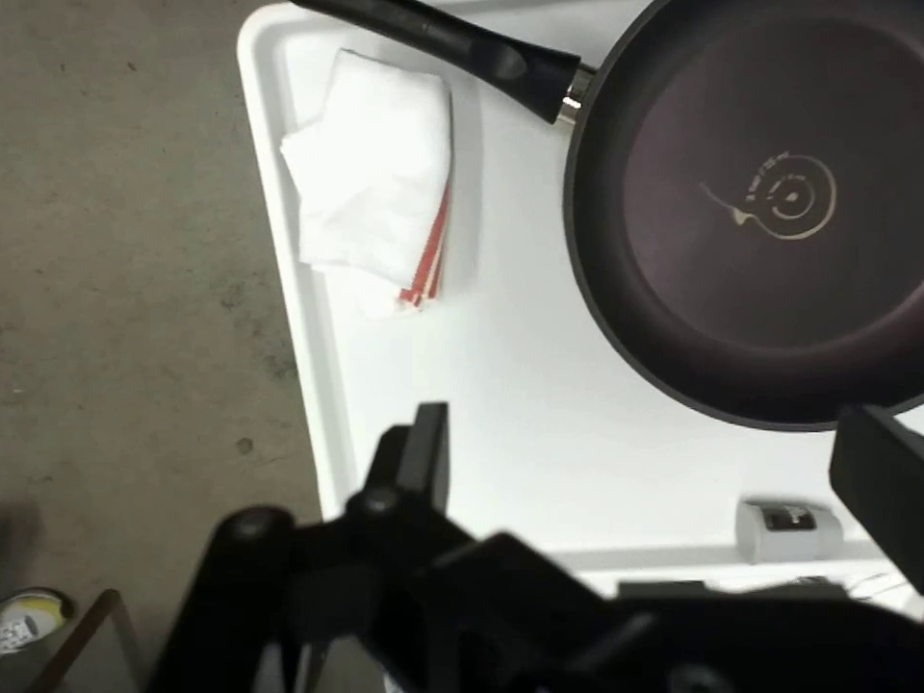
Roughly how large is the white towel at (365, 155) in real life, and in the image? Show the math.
Real size: about 15.0 cm
Edge pixels: (354, 290), (374, 61)
Apparent size = sqrt((374 - 354)^2 + (290 - 61)^2) = 230 px
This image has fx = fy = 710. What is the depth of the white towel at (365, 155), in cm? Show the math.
Distance from the camera = focal length * real size / apparent size = 710 * 15.0 / 230 = 46.3 cm
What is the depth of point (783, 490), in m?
0.550
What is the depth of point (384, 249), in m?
0.463
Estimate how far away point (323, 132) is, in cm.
45.9
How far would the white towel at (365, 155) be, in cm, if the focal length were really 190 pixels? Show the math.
Distance from the camera = focal length * real size / apparent size = 190 * 15.0 / 230 = 12.4 cm
